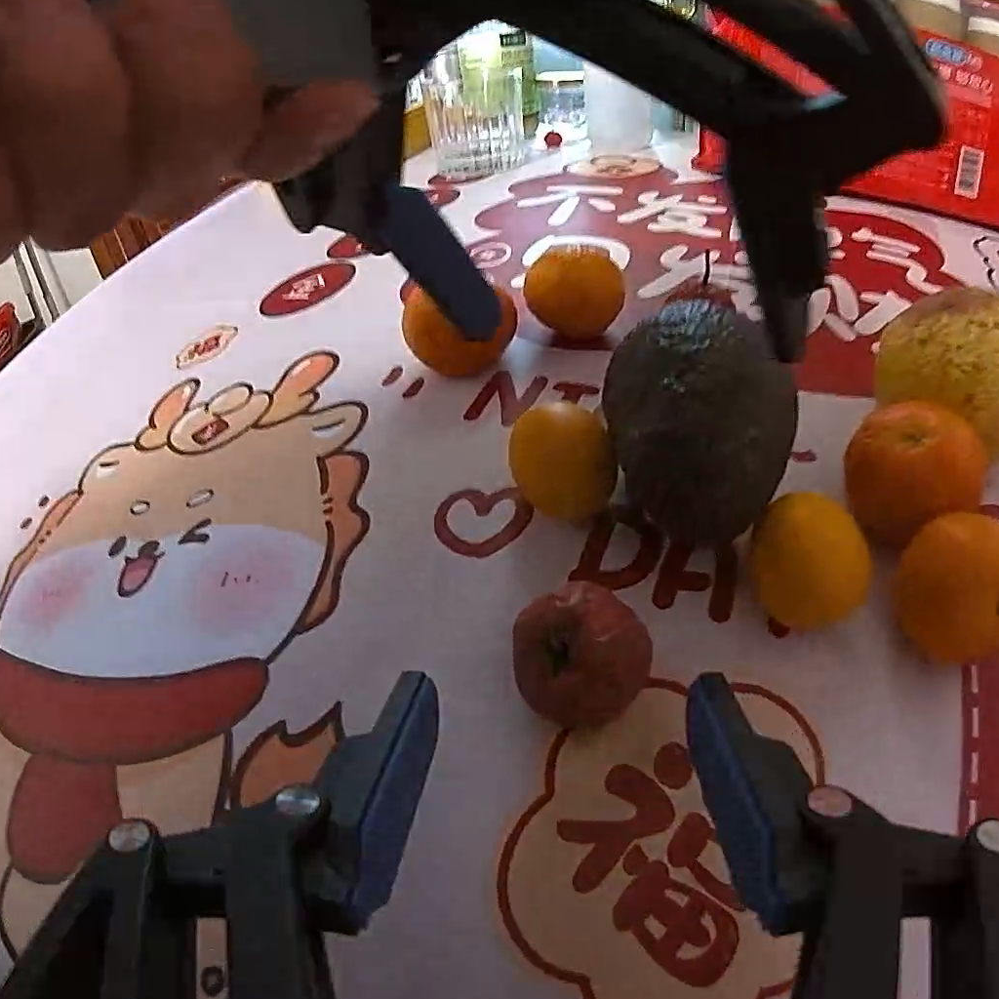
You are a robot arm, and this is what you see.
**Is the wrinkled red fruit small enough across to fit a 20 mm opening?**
Nope.

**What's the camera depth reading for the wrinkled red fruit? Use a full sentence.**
From the lens, the wrinkled red fruit is about 123 mm away.

